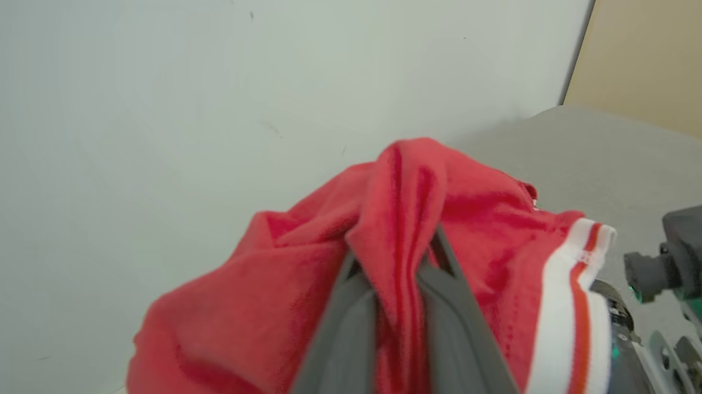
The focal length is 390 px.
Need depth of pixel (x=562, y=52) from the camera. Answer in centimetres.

About 131.0 centimetres

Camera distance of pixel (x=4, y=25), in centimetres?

About 36.6 centimetres

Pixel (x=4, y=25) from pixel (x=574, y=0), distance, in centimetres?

About 147.0 centimetres

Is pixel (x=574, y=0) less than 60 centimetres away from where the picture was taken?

No

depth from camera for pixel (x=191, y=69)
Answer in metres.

About 0.497 metres

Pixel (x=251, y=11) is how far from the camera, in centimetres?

About 51.9 centimetres

